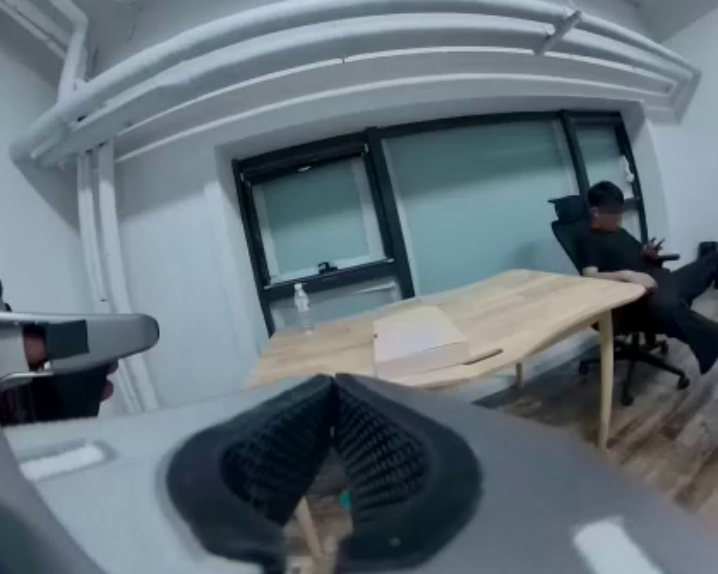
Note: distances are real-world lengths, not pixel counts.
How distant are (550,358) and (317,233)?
180.1cm

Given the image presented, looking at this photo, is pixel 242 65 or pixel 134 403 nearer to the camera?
pixel 242 65

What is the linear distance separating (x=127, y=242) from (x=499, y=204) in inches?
98.87

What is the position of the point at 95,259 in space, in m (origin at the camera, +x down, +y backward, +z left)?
(-0.098, -0.997, 1.426)

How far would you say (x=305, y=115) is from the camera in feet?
3.92

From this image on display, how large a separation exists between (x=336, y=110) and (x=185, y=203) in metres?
1.00

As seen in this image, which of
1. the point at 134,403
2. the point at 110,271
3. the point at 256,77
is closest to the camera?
the point at 256,77

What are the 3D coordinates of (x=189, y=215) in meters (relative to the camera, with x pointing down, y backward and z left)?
(-0.383, -1.228, 0.947)

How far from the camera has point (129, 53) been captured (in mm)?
854

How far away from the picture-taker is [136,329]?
114 millimetres

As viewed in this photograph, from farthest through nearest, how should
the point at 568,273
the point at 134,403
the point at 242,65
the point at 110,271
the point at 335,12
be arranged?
the point at 568,273, the point at 134,403, the point at 110,271, the point at 242,65, the point at 335,12

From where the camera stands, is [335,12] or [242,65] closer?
[335,12]

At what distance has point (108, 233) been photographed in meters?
1.02

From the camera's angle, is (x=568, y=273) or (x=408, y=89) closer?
(x=408, y=89)

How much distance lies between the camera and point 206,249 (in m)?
1.26

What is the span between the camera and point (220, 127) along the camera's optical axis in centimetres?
115.8

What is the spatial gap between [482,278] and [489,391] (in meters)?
0.75

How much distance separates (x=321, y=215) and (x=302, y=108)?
670 millimetres

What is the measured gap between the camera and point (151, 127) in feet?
3.45

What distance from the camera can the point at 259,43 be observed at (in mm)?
801

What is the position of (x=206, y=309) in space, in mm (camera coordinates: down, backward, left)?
(144, -1310, 844)

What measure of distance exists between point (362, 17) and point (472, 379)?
147.8 cm

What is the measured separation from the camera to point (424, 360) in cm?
64.1
